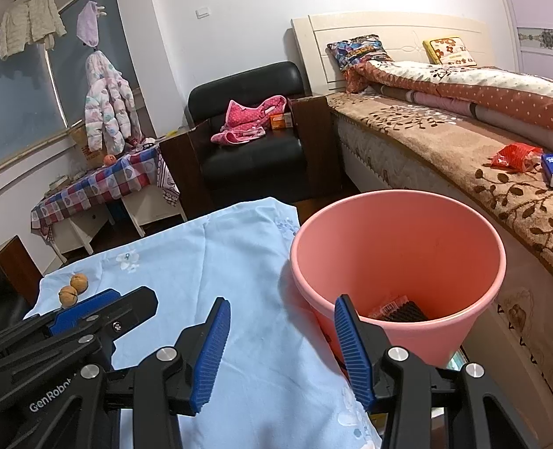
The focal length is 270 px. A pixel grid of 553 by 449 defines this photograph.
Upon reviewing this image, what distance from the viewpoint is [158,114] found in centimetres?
180.4

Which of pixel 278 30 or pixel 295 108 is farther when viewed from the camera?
pixel 278 30

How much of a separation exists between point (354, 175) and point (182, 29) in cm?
167.7

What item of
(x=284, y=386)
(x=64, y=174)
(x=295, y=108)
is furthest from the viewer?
(x=64, y=174)

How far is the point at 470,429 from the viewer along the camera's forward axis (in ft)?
0.129

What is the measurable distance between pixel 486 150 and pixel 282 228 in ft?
1.435

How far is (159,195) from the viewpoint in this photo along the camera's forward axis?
1519 millimetres

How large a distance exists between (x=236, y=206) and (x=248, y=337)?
10.30 inches

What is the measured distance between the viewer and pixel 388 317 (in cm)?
36.4

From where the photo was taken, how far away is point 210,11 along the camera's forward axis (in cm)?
151.7

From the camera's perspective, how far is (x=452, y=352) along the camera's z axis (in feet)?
0.638

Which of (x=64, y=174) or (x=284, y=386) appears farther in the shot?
(x=64, y=174)

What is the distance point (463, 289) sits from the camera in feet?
0.903

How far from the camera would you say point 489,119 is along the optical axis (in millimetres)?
518

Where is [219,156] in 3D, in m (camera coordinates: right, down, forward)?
(-0.313, -0.375, 1.433)

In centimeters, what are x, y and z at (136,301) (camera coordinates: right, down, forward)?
(-7.9, 4.2, 13.3)

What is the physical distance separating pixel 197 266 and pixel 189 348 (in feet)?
0.973

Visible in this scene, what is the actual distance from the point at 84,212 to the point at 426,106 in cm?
222.1

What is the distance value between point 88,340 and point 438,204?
360 millimetres

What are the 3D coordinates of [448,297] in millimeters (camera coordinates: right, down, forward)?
(236, 99, 309)

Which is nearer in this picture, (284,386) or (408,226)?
(284,386)

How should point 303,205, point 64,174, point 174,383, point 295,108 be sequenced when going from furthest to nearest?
point 64,174 > point 303,205 > point 295,108 > point 174,383

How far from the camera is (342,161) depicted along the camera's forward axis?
4.683 feet
